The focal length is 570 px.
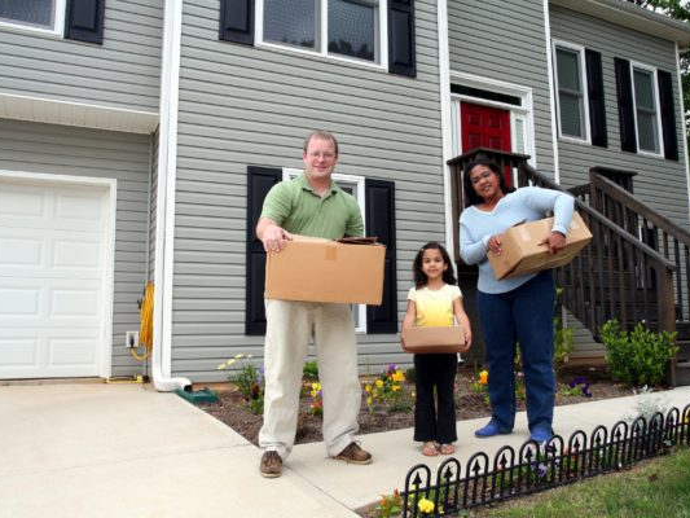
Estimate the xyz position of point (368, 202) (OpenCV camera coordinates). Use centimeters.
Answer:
(25, -61, 621)

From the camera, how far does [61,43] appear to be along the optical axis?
576cm

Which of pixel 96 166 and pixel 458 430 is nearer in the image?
pixel 458 430

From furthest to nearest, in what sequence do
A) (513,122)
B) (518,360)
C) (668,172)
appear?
(668,172), (513,122), (518,360)

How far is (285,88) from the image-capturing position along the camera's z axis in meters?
6.07

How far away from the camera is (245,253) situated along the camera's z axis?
563 cm

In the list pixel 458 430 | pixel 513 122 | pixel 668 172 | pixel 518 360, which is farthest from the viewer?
pixel 668 172

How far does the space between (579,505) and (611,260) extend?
3734 millimetres

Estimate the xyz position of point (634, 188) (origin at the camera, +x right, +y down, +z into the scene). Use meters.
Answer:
(4.73, -1.15, 9.24)

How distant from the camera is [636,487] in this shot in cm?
248

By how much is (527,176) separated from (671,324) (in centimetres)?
246

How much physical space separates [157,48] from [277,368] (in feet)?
15.7

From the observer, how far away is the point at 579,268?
5.85m

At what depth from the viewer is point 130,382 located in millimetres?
5915

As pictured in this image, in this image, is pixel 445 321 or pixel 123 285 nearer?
pixel 445 321

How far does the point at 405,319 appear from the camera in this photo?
117 inches

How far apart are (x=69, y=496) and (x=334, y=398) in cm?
123

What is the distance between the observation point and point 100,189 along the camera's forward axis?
6266 mm

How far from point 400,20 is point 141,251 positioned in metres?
3.97

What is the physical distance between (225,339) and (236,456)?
8.23ft

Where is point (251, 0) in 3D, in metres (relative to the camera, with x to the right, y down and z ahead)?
(-0.96, -2.66, 5.94)

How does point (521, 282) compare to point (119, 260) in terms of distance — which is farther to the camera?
point (119, 260)

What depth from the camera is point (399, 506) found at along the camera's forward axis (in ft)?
7.27
